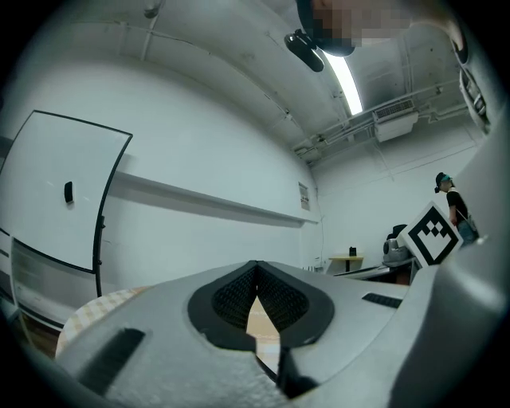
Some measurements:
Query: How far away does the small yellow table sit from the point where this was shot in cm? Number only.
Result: 155.8
